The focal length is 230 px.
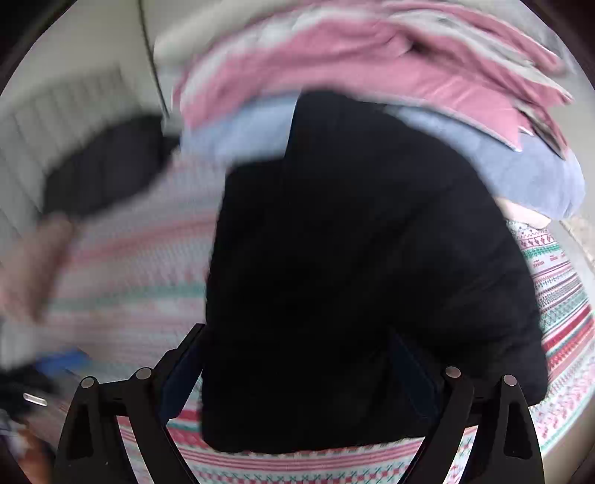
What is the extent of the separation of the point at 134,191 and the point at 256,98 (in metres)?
0.372

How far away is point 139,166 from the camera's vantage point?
0.447 meters

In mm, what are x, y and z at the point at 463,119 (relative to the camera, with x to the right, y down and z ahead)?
(269, -227, 246)

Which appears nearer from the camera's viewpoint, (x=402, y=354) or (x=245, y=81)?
(x=402, y=354)

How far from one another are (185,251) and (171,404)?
11.74 inches

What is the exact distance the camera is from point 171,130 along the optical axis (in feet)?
1.804

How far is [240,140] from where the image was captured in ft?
1.527

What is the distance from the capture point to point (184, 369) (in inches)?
3.12

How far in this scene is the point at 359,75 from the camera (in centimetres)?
28.5

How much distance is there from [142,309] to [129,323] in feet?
0.097

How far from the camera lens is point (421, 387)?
68 mm

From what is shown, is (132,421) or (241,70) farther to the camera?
(241,70)

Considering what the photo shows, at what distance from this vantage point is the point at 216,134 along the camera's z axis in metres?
0.459

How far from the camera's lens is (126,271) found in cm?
30.3

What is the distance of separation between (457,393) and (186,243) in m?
0.373

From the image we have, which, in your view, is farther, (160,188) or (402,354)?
(160,188)

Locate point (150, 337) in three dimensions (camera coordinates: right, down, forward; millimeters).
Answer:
(-185, 97, 232)
